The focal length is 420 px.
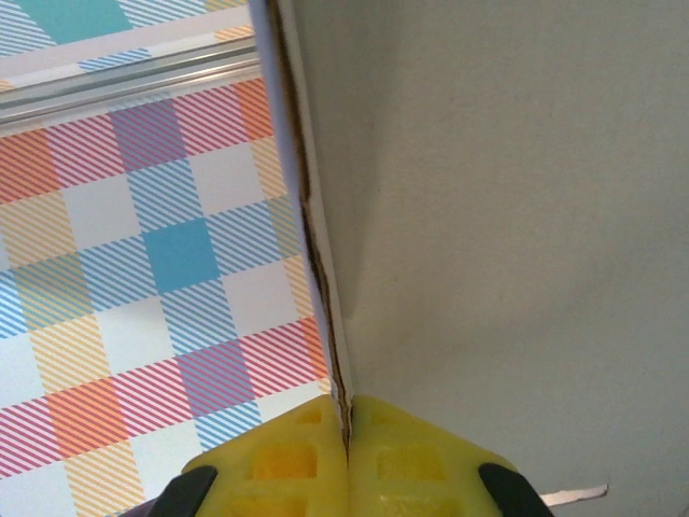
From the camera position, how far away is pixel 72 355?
56.2cm

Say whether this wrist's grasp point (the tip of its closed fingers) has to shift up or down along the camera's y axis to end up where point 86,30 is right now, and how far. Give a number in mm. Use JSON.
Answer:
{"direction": "up", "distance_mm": 301}

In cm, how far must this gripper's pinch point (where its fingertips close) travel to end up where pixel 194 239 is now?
53.7

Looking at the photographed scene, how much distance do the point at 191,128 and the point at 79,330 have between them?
31.4cm

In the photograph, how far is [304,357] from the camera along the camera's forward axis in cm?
59.0

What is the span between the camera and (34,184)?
56.9 cm

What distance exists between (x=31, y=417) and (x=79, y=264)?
209mm

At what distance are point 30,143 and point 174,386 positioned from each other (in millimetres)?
384

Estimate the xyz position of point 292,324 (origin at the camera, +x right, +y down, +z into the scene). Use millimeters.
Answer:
(-66, 90, 592)

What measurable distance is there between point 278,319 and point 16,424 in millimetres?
367

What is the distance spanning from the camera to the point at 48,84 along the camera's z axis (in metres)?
0.551

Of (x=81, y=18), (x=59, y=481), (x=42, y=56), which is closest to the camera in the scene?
(x=81, y=18)

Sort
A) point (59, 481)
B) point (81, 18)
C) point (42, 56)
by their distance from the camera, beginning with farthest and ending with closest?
point (59, 481) → point (42, 56) → point (81, 18)

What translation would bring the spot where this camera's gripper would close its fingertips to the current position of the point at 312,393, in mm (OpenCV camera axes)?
(-39, 151, 496)

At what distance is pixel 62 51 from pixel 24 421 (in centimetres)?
47.5

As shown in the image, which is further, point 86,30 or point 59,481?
point 59,481

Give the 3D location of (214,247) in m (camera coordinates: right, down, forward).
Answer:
(-0.173, -0.018, 0.587)

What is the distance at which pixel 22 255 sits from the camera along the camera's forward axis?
1.847ft

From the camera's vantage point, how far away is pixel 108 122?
0.582 meters

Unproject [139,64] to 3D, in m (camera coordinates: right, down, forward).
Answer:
(-0.269, -0.263, 0.563)

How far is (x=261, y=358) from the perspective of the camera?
1.920 ft

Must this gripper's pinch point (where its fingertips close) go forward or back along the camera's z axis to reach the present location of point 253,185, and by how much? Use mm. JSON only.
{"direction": "forward", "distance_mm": 504}

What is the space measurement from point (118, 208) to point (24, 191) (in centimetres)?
12.6

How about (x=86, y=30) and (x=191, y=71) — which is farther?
(x=191, y=71)

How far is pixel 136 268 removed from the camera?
1.890 ft

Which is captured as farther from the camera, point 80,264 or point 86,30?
point 80,264

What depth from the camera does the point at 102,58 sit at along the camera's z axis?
0.540 meters
